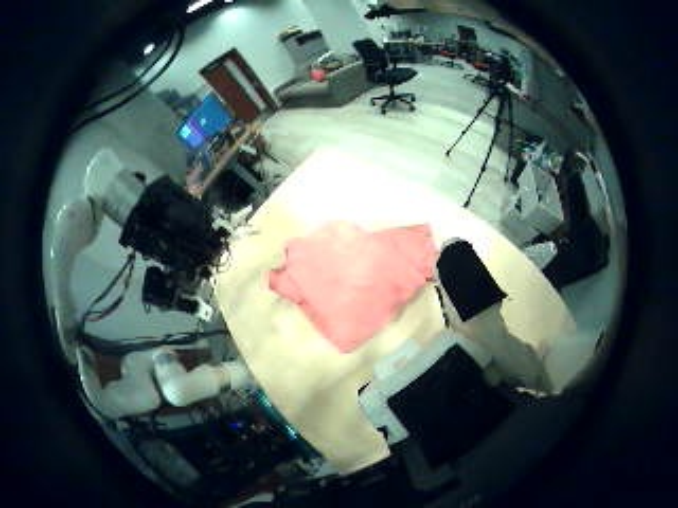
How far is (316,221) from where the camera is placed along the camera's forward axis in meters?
0.479

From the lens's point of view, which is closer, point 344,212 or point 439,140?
point 344,212

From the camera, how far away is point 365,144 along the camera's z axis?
161.6 cm

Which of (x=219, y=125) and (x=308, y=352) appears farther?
(x=219, y=125)

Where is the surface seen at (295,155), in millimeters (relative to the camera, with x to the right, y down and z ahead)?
(-534, -1327, 2004)

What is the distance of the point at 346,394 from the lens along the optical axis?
0.290 m

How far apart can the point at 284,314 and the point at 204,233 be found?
0.305 metres

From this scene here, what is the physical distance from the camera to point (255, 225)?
1.898ft

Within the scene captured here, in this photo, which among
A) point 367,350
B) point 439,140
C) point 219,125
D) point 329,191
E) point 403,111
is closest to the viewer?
point 367,350

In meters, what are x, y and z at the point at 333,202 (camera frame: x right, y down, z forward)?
(0.000, -0.148, 0.482)

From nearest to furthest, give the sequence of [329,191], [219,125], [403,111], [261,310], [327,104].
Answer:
[261,310], [329,191], [219,125], [403,111], [327,104]

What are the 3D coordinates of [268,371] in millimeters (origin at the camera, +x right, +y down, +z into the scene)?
(-190, 353, 370)

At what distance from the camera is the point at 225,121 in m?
1.096

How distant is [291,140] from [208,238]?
8.983 feet

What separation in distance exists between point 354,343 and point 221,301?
525mm

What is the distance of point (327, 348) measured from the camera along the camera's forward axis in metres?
0.347

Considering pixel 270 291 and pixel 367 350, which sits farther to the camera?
pixel 270 291

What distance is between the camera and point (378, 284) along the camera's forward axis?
30.4cm

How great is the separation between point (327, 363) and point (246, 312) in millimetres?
304

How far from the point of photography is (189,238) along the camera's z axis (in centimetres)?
17.1

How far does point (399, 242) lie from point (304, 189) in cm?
38.2

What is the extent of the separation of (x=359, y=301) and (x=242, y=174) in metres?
1.302

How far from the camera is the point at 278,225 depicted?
0.532 metres
